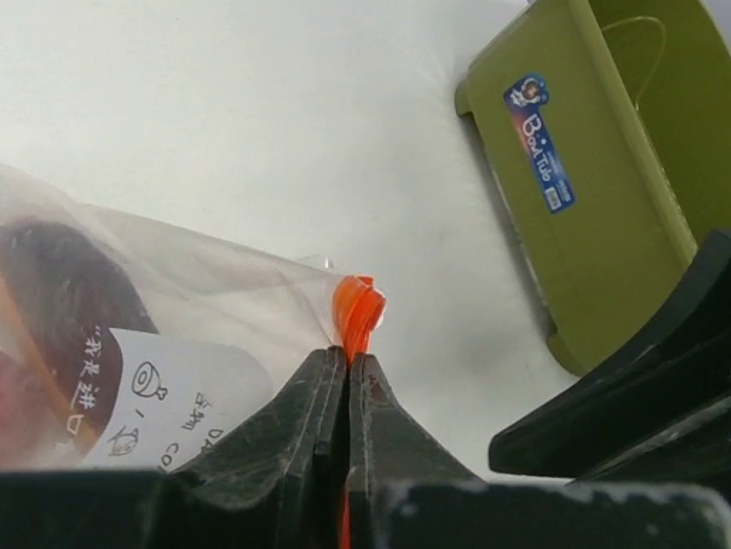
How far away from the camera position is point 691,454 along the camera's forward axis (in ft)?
0.566

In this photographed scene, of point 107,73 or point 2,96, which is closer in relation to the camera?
point 2,96

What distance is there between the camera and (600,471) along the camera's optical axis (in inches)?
7.54

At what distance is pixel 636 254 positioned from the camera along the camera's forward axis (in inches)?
18.79

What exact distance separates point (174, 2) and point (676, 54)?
53.1 cm

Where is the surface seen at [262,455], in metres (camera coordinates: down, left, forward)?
(0.025, 0.014, 0.084)

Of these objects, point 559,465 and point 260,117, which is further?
point 260,117

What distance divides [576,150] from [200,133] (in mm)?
296

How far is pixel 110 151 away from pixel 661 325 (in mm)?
331

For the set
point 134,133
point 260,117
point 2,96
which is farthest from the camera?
point 260,117

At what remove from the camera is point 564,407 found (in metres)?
0.222

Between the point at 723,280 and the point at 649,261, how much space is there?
11.05 inches

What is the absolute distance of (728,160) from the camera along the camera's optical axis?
0.655m

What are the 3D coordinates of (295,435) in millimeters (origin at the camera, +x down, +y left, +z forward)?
(24, 11, 92)

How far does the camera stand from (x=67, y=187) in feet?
1.201

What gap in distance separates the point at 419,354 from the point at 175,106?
0.253 meters

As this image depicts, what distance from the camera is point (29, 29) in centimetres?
38.8

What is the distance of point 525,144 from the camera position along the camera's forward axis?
550mm

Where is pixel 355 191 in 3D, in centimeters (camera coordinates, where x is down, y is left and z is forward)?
(-6.6, 0.8, 50.1)

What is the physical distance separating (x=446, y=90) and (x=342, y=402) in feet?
1.822

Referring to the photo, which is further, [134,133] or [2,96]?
[134,133]

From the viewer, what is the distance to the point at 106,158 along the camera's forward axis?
38.7 centimetres

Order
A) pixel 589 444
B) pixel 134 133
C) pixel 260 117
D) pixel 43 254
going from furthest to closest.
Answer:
pixel 260 117 > pixel 134 133 > pixel 43 254 > pixel 589 444
